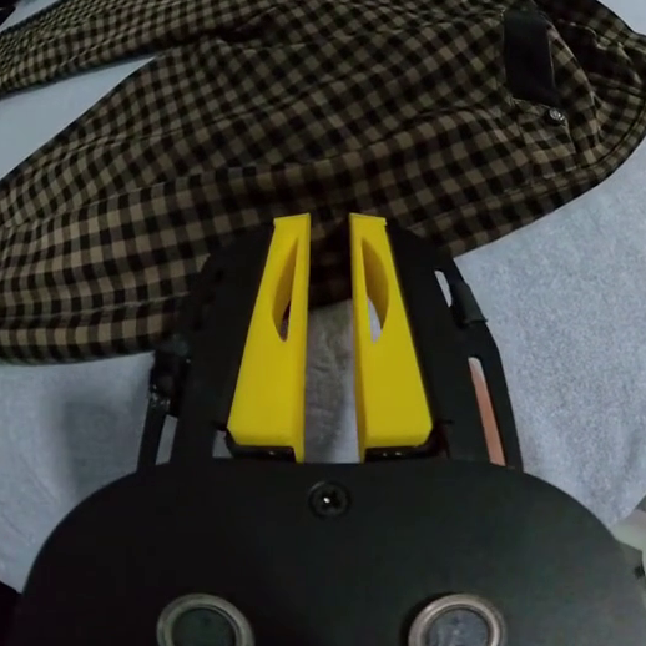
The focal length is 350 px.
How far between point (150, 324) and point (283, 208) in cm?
11.2

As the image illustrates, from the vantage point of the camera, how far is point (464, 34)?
0.20 metres

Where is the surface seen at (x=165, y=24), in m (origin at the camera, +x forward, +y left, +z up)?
(0.244, 0.171, 0.293)

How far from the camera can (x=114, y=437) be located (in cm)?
21.2

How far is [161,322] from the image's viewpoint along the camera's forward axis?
0.677 feet

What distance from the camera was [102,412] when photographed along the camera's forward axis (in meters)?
0.21

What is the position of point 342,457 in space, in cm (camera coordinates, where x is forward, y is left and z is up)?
(19.8, -1.1, -7.8)

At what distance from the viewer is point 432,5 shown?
0.764 feet

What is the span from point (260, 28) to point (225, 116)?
0.11 metres

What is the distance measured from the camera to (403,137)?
19.3 centimetres

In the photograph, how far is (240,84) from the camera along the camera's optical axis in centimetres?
24.0

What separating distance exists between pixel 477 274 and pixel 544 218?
70 mm

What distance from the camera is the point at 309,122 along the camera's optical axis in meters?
0.21

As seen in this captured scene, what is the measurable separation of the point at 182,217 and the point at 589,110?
12.87 inches

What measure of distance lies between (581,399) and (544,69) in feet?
0.83

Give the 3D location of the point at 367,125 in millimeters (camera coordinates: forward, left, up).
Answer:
(224, -33, 143)

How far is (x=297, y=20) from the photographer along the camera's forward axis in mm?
234

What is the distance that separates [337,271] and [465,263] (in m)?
0.08
